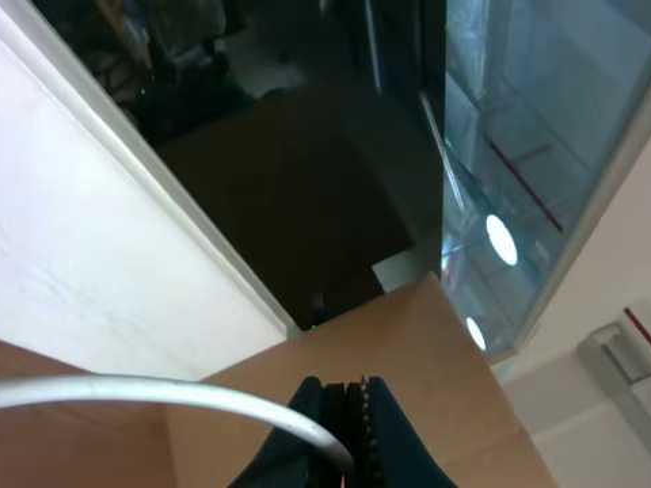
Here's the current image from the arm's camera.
[request] Give the 3D distance separating the spot at (644, 125) and the spot at (242, 315). Report lengths in mm. Digits only.
[reply] 948
[request] I'm checking: the spot at (242, 315) further than 2000 mm from the camera?
[reply] nope
[request] How far does the camera sit from the spot at (644, 125), in mm? Digits only.
[reply] 893
[request] Depth to the spot at (124, 60), please. Report lengths in mm. Digits only.
[reply] 498
[request] Does the spot at (535, 94) or the spot at (525, 397) sit farther from the camera?
[reply] spot at (525, 397)
[request] From where this photo was taken, how far away is the spot at (83, 232), in mm? Digits only.
[reply] 610
[request] 1000 mm — is the spot at (174, 174) closer than that to the camera?
[reply] yep
